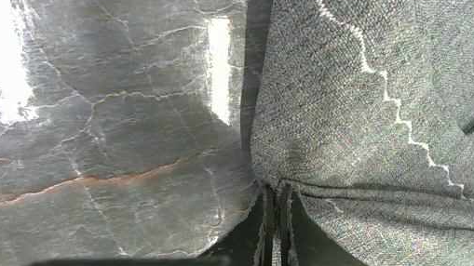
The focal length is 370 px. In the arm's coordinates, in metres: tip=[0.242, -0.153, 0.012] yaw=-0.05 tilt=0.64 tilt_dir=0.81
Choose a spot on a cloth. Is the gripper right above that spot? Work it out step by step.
Cloth: pixel (414, 113)
Going straight down, the gripper lands at: (274, 191)
Gap right in the picture ≈ 0.063 m
Gap up in the picture ≈ 0.028 m
Picture right, in the arm's axes = (cos(yaw), sin(yaw)) = (cos(-0.05), sin(-0.05)) = (0.999, -0.050)
Picture up, in the arm's axes = (-sin(yaw), cos(yaw)) = (0.050, 0.999)
Move = gap right × picture right + gap up × picture up = 0.063 × (0.999, -0.050) + 0.028 × (0.050, 0.999) = (0.064, 0.025) m
New position = tip + move = (0.242, -0.153) + (0.064, 0.025) = (0.306, -0.128) m
Length of the move = √(0.064² + 0.025²) = 0.069 m
Lined up (within 0.02 m)? 0.069 ≥ 0.02, so no
